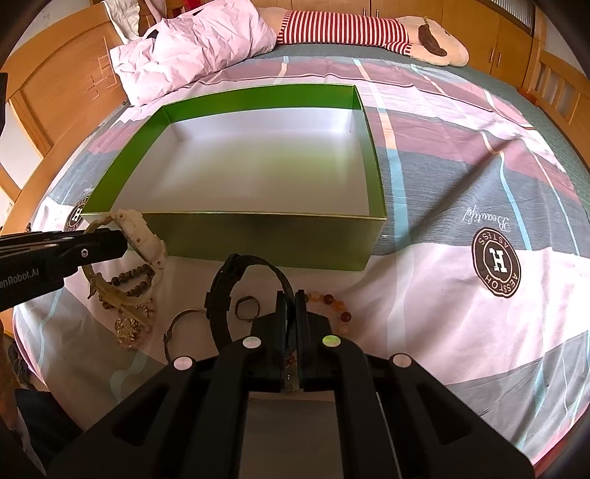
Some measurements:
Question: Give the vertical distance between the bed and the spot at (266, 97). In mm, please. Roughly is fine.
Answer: It's 55 mm up.

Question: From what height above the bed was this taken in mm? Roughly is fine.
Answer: It's 174 mm up.

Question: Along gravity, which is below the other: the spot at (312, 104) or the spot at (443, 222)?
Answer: The spot at (443, 222) is lower.

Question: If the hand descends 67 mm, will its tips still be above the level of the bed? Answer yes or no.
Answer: No.

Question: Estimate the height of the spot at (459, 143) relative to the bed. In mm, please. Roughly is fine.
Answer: It's 0 mm up.

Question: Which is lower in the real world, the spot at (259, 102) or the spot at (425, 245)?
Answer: It's the spot at (425, 245).

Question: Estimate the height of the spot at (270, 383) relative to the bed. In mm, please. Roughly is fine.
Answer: It's 95 mm up.

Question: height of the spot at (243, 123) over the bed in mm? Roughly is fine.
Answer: It's 18 mm up.

